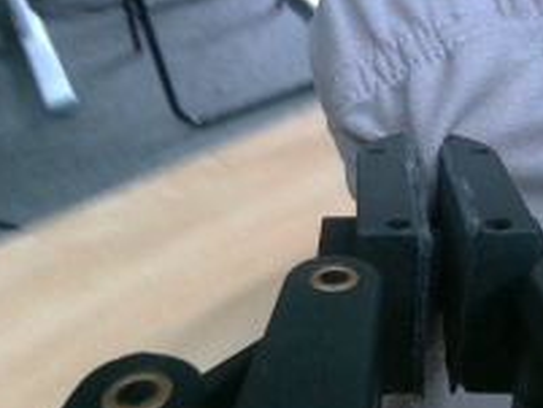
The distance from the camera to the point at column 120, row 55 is 6 feet.
